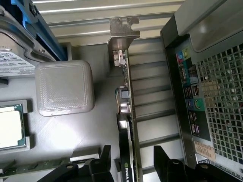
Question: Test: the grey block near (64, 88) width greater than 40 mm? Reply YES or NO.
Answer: NO

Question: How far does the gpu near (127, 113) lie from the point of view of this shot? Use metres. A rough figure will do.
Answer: approx. 0.15 m

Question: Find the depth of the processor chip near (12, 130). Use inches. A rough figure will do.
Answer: approx. 7 in

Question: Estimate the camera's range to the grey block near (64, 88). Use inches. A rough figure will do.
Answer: approx. 3 in

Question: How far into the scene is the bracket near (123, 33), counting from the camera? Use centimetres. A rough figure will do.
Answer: approx. 10 cm

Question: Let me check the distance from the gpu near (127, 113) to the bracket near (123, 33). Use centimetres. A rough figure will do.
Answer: approx. 8 cm

